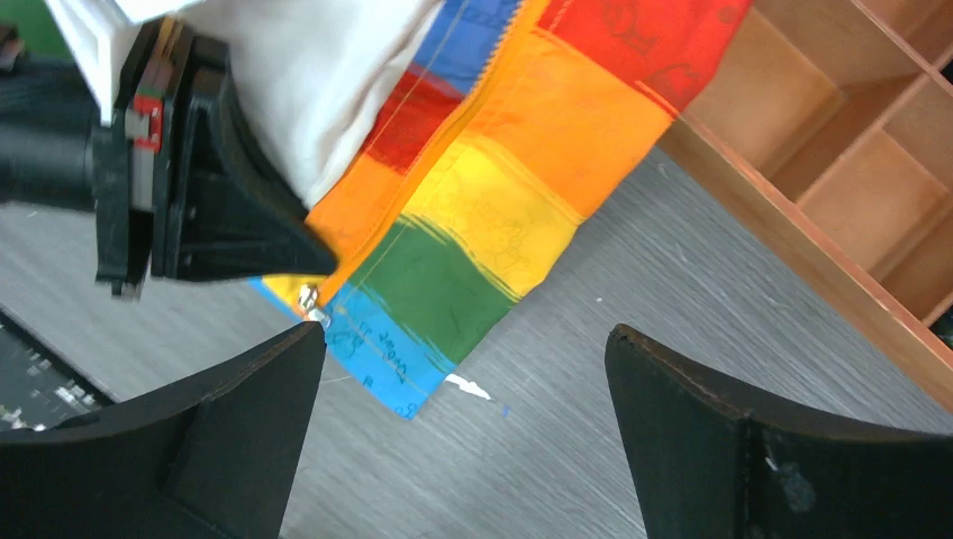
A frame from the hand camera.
Euclidean distance to the orange zipper teeth from fingertips: 11.7 cm.
finger-to-wooden tray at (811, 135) gap: 23.9 cm.
